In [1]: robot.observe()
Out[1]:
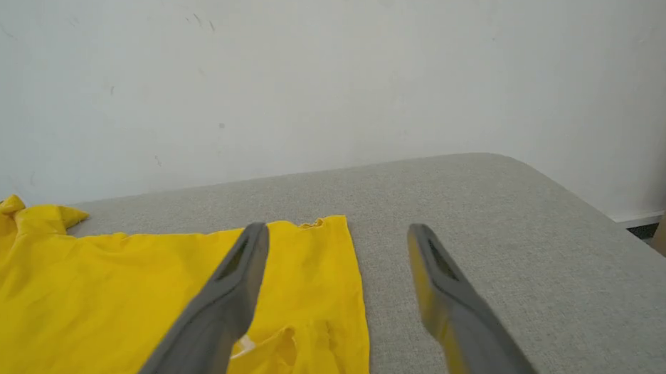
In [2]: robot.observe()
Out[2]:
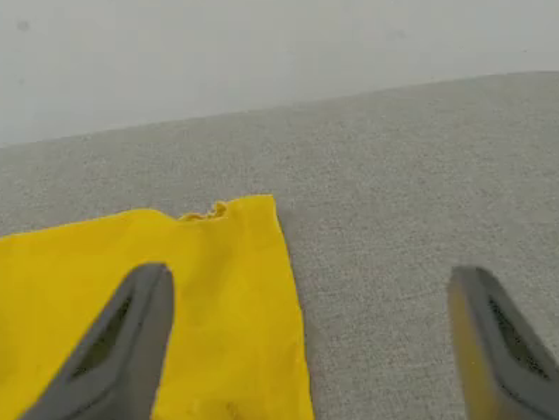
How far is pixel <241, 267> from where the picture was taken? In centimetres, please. 29.4
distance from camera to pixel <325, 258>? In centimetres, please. 30.4
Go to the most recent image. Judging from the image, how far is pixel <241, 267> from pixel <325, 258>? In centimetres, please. 3.8
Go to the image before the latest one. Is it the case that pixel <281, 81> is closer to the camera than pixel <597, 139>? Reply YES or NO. YES
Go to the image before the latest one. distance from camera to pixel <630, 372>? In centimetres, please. 19.9
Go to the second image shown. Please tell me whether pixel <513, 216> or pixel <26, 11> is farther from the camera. pixel <26, 11>
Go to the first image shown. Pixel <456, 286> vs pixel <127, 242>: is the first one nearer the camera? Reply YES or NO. YES
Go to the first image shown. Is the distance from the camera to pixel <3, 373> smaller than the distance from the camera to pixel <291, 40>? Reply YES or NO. YES
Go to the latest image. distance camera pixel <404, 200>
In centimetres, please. 34.0
